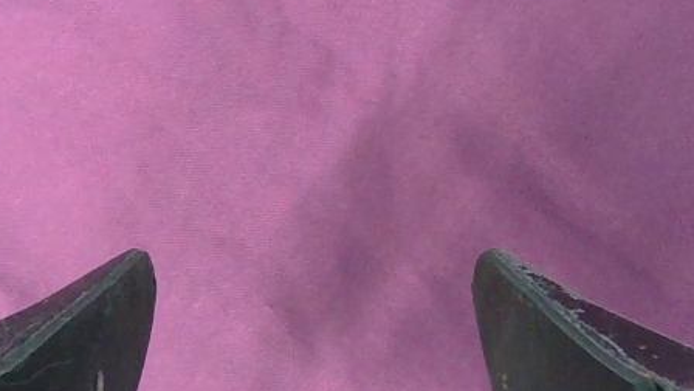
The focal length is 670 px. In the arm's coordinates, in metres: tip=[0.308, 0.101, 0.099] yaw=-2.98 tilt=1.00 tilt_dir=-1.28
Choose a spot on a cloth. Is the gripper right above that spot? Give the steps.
Cloth: at (312, 45)
Spot straight below the gripper: (366, 260)
Error right in the picture ≈ -0.020 m
Error up in the picture ≈ 0.079 m
Picture right, in the arm's axes = (cos(yaw), sin(yaw)) = (cos(-2.98), sin(-2.98)) = (-0.987, -0.161)
Picture up, in the arm's axes = (-sin(yaw), cos(yaw)) = (0.161, -0.987)
Move = error right × picture right + error up × picture up = -0.020 × (-0.987, -0.161) + 0.079 × (0.161, -0.987) = (0.032, -0.075) m
Target = tip + move = (0.308, 0.101) + (0.032, -0.075) = (0.340, 0.026) m
Distance to move = √(0.032² + (-0.075)²) = 0.082 m
Lined up (within 0.02 m)? 0.082 ≥ 0.02, so no
